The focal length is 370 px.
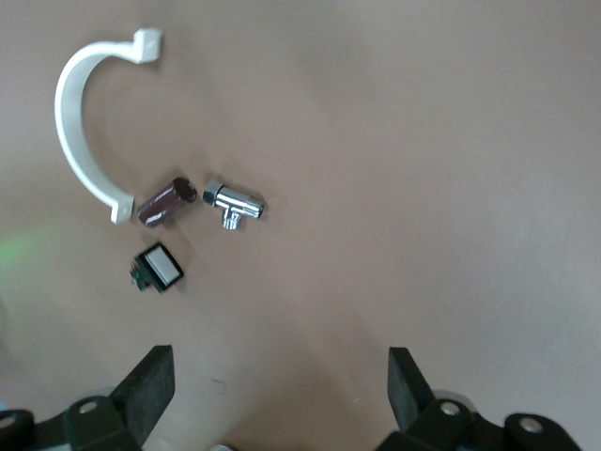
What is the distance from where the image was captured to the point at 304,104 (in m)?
0.32

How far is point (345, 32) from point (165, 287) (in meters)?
0.31

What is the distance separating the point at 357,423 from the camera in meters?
0.44

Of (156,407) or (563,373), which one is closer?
(156,407)

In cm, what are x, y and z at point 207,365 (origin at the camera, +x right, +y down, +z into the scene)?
(-12.6, 17.9, 47.5)

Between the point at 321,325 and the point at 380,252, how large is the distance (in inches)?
4.38

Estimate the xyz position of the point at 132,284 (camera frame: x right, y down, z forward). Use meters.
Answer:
(-0.216, 0.069, 0.460)

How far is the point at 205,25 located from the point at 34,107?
0.770 ft

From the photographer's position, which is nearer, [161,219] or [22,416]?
[22,416]

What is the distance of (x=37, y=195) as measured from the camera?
1.479 feet

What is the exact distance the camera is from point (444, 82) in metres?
0.28

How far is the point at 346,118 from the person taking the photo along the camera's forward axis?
1.016 feet

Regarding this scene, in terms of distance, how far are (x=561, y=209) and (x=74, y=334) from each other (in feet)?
2.04

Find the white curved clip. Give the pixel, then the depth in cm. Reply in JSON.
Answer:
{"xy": [70, 120], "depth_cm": 37.9}

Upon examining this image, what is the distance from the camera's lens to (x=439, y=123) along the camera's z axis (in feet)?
0.95

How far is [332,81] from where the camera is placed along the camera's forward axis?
0.30 m

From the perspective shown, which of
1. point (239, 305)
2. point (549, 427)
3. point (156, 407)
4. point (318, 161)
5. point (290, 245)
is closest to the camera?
point (549, 427)

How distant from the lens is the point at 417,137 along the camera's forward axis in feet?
0.98
